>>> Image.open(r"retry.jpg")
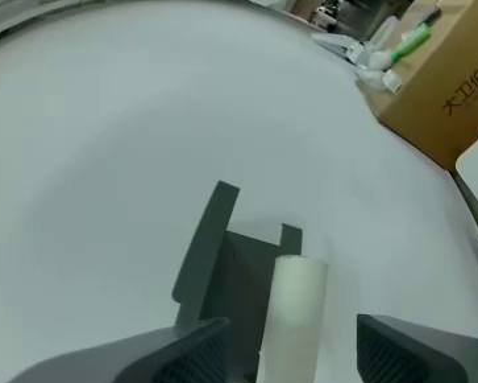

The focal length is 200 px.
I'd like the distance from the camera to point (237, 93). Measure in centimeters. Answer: 48.1
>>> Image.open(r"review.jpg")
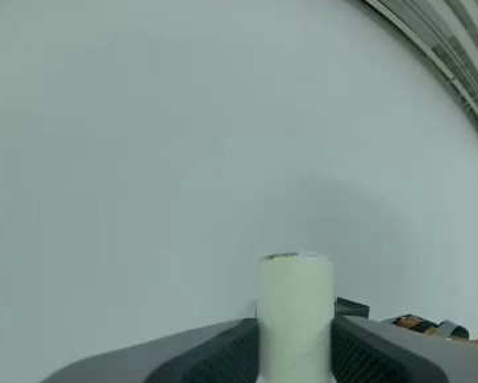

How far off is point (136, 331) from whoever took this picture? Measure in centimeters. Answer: 23.8
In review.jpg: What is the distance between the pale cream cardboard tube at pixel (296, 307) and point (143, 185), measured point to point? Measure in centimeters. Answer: 27.5
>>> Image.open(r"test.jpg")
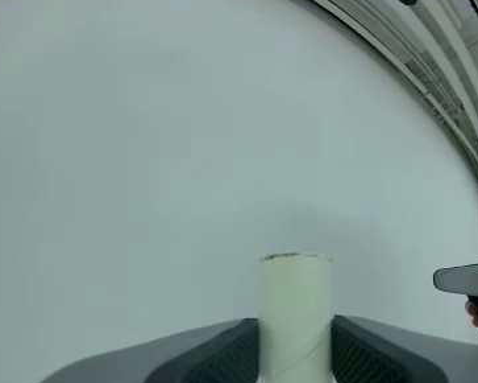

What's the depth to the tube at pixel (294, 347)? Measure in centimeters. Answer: 8.7
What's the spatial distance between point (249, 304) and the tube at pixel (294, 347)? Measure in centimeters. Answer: 20.7
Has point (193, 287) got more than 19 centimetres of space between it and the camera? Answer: Yes
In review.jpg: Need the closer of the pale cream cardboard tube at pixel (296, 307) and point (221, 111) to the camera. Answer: pale cream cardboard tube at pixel (296, 307)
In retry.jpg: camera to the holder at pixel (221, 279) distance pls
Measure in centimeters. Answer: 20.2
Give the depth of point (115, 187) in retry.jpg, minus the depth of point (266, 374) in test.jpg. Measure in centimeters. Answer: 16.3
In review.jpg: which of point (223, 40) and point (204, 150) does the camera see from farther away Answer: point (223, 40)
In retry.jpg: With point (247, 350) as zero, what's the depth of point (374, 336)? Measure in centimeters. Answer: -10.6
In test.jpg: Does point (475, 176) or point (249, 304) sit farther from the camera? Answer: point (475, 176)
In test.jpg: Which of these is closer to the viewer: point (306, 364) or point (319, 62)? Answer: point (306, 364)
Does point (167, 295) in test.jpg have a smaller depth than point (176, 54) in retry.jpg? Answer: Yes
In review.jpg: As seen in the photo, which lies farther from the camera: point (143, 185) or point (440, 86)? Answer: point (440, 86)
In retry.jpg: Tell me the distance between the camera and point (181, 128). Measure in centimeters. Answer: 34.9
